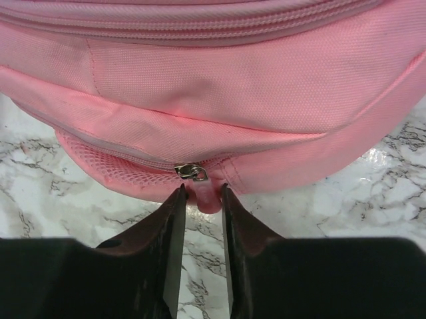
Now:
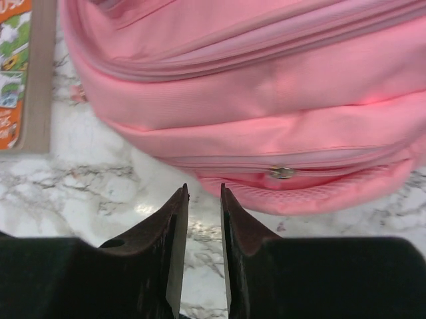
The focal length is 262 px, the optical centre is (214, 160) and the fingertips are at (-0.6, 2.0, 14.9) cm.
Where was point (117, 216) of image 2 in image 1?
[71, 197]
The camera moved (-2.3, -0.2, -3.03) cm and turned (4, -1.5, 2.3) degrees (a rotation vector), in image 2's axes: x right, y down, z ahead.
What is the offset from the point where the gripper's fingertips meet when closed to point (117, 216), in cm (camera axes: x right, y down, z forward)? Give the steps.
Match in image 1: (71, 197)
Lens distortion: small
With the camera's turn undone = (71, 197) rotated by (-4, 1.5, -2.3) degrees = (80, 221)
Parallax in x = 80 - 117 = -37 px
Pixels from centre = 80 - 214 = -134 px
Depth = (focal length * move right - pixels from centre * move ahead) / parallax = (262 * (-2.3) - (-134) * (-3.03)) / (-37) = (-602.6 - 406.02) / (-37) = -1008.62 / (-37) = 27.3 cm
Right of the camera = (x - centre x) * depth / focal length = (117 - 214) * 27.3 / 262 = -10.1 cm
Down from the camera = (y - centre y) * depth / focal length = (216 - 160) * 27.3 / 262 = 5.8 cm
From the fingertips = (right, down, depth) - fingertips = (-10.1, 5.8, 27.3) - (-0.6, 2.0, 14.9) = (-9.5, 3.8, 12.4) cm
Is that point where the fingertips would close? no
